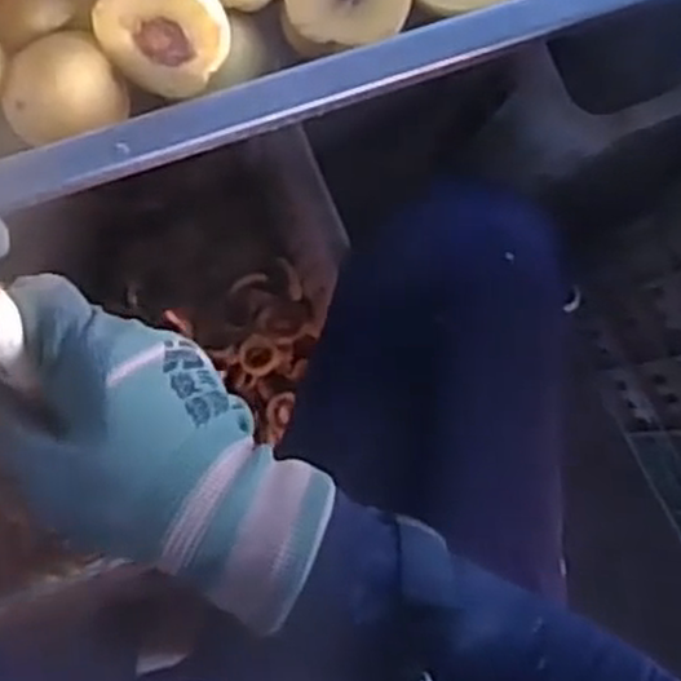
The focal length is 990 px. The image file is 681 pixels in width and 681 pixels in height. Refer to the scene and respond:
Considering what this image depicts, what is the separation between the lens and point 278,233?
0.778 m

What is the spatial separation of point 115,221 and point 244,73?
0.945 ft

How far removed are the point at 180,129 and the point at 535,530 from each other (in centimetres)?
26.0

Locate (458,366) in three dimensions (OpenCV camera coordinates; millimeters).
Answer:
(54, 12, 476)

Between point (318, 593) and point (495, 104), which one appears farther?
point (495, 104)

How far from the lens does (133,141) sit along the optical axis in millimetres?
452

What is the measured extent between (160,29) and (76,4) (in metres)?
0.044

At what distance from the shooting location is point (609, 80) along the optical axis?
673 mm

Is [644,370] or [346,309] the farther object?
[644,370]

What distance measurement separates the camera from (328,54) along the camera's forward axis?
0.486 metres

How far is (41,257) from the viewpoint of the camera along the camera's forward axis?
28.63 inches

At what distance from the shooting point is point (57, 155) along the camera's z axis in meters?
0.444

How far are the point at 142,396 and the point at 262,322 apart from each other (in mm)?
436

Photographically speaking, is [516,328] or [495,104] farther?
[495,104]

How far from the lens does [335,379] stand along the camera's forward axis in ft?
1.699

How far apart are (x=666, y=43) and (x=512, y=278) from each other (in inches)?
10.81

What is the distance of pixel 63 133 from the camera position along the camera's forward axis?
46.2 cm

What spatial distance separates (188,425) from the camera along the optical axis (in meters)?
0.334

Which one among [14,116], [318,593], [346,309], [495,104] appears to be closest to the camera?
[318,593]

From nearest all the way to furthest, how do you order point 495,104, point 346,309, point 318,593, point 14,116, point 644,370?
point 318,593
point 14,116
point 346,309
point 495,104
point 644,370

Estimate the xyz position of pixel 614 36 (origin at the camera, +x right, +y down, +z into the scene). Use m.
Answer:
(0.178, -0.200, 0.668)

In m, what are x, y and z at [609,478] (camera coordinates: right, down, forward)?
(0.243, 0.125, 0.940)

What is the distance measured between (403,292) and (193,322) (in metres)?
0.292
